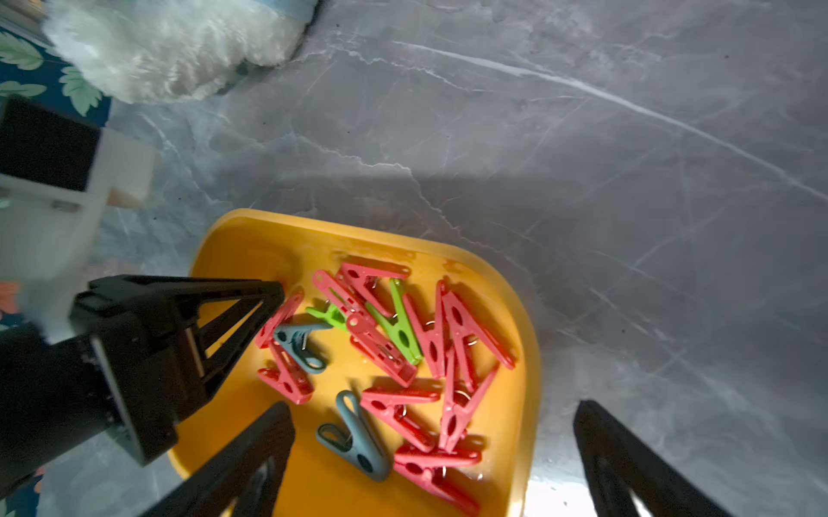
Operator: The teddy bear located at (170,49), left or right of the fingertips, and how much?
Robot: 194 mm to the left
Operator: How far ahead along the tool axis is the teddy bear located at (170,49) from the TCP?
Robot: 191 mm
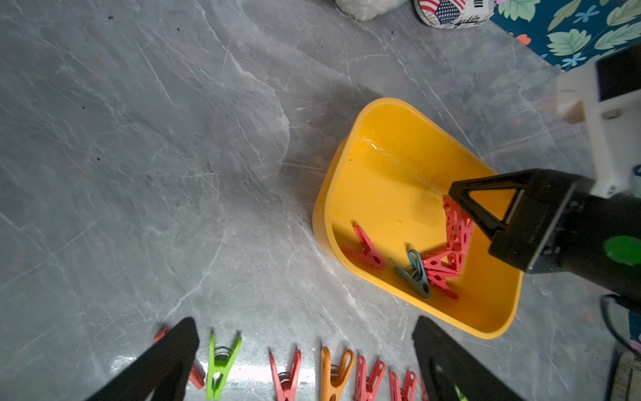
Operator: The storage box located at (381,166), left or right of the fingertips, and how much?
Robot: 89 mm to the right
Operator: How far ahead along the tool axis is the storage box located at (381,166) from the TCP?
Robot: 204 mm
